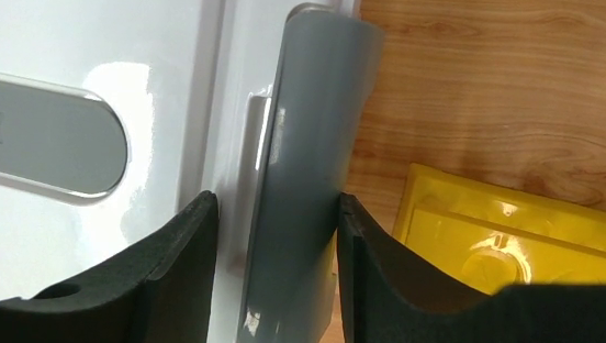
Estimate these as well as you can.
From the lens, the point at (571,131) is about 0.25m away.
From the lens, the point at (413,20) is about 0.26m away.
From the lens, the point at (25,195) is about 0.16m away.
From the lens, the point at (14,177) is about 0.16m away.
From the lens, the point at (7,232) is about 0.17m away.
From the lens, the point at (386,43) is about 0.27m away.
